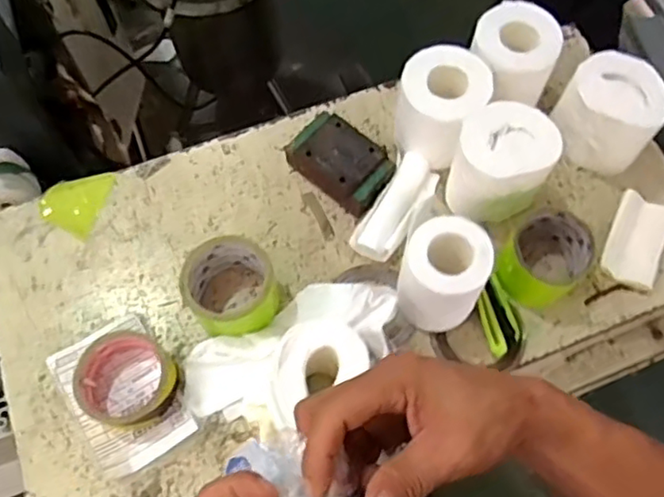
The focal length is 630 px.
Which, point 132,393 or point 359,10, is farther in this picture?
point 359,10

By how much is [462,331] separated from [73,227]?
44.5cm

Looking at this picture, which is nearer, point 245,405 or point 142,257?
point 245,405

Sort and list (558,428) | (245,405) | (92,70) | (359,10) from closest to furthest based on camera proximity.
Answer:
(558,428) < (245,405) < (92,70) < (359,10)

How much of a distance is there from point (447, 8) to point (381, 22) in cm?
34.1

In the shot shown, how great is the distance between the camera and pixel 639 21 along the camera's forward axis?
5.460 feet

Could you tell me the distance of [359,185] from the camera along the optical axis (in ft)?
2.247

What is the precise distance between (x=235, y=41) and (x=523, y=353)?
3.349 ft

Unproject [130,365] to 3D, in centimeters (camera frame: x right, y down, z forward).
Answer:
(-20.8, 12.1, 65.2)

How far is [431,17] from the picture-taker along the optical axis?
2.301 m

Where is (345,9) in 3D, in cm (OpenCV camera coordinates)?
(5.7, -99.7, 263.5)

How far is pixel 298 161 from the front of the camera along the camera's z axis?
2.322ft

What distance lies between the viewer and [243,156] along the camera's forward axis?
74.4 cm

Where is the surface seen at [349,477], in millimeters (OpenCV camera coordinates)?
(9, 124, 339)

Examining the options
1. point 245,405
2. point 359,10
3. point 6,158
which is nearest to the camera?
point 245,405

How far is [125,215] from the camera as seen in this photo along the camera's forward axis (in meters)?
0.719

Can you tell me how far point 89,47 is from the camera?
4.417ft

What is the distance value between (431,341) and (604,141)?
0.941ft

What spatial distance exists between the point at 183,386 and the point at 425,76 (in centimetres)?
40.9

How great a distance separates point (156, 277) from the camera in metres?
0.693

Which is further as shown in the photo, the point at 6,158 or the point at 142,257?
the point at 6,158

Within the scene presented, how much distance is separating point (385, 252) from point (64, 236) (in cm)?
35.6

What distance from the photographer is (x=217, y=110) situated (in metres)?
1.663
